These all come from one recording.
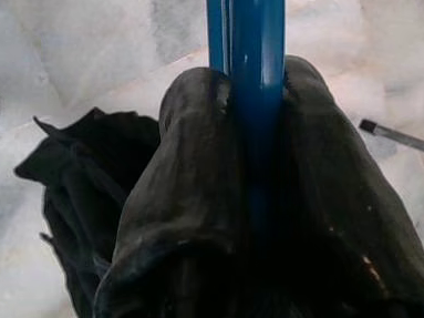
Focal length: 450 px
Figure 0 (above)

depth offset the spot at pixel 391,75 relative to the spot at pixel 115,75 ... 5.6 inches
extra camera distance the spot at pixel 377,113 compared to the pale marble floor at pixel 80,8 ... 7.1 inches
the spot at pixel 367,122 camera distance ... 34.6 inches
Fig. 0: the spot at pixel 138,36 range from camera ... 29.2 inches
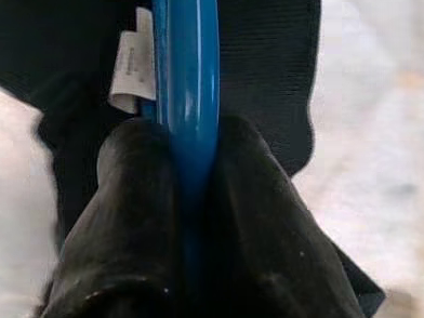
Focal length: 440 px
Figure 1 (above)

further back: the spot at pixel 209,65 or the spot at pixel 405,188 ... the spot at pixel 405,188
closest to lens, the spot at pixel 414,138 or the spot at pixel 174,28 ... the spot at pixel 174,28
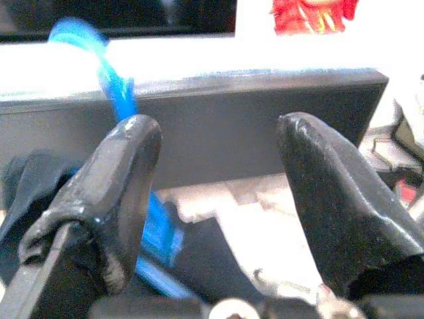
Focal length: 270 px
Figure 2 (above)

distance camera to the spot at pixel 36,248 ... 2.4 inches
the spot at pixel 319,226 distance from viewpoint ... 2.8 inches
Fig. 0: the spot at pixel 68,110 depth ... 28.9 inches
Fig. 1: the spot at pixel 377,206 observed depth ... 29.7 inches
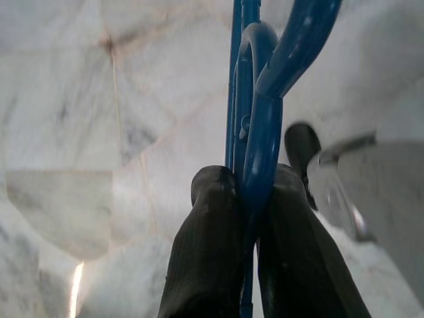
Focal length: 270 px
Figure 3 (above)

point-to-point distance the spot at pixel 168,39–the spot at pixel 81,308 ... 31.2 inches
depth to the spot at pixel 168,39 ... 24.1 inches
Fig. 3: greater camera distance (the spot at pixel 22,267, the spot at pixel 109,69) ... the spot at pixel 22,267
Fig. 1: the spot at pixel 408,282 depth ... 30.1 inches
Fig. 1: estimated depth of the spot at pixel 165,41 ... 3.2 inches
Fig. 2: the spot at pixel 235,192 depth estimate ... 45.1 inches
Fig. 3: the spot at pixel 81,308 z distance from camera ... 31.1 inches
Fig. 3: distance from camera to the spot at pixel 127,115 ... 26.0 inches
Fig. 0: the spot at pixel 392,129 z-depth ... 35.7 inches
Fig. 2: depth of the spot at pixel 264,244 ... 37.5 inches
